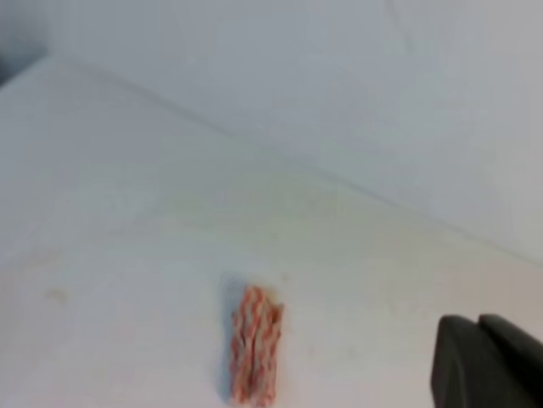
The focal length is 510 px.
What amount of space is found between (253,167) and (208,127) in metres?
0.09

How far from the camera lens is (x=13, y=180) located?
2.027 feet

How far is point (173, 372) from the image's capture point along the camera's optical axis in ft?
1.59

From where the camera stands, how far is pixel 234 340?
0.50m

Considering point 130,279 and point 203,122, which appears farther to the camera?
point 203,122

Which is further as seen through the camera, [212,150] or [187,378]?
[212,150]

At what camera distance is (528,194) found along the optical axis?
1.772 feet

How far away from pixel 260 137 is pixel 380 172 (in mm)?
161

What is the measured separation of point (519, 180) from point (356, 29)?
227 mm

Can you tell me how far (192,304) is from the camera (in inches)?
20.90

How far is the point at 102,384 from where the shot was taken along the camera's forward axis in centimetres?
47.1

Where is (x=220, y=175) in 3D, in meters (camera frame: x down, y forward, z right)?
(-0.055, 0.652, -0.053)

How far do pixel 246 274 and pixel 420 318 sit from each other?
18.9 cm

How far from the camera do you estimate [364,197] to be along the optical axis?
2.129 ft

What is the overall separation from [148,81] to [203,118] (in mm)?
90

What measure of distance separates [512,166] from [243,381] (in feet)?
1.12

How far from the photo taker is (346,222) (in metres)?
0.62

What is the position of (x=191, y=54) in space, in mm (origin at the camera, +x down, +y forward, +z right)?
(-200, 634, -87)

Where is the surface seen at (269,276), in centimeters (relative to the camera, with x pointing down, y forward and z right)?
(6.3, 56.3, 0.8)

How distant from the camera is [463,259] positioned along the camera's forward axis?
0.60 meters
